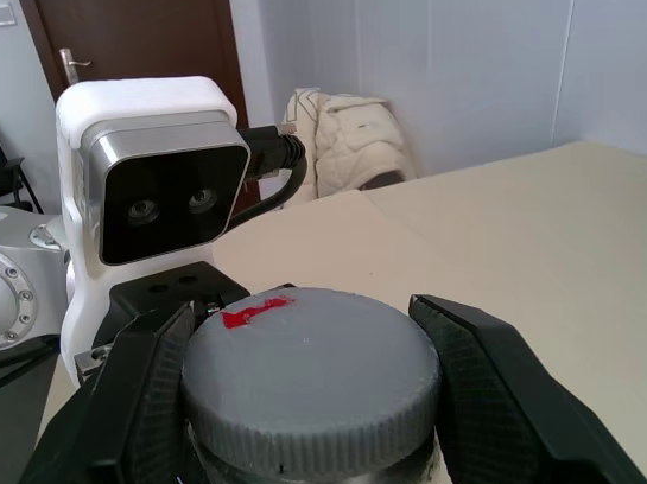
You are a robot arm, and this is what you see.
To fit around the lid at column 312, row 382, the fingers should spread 4.3 centimetres.
